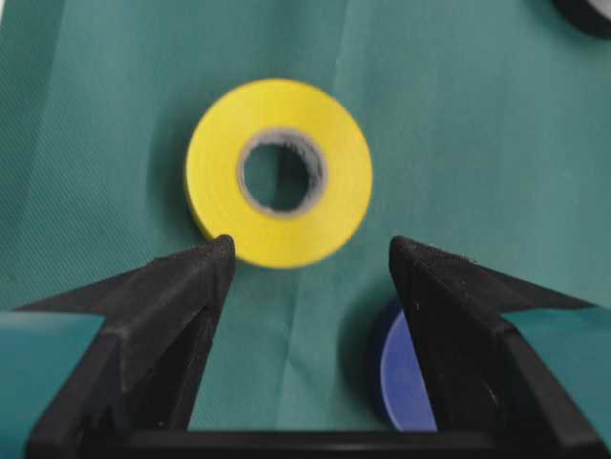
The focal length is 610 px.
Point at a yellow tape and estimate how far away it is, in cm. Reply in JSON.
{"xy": [265, 110], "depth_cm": 23.5}
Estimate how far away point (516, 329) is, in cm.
9.4
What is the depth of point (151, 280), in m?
0.121
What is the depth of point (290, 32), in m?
0.260
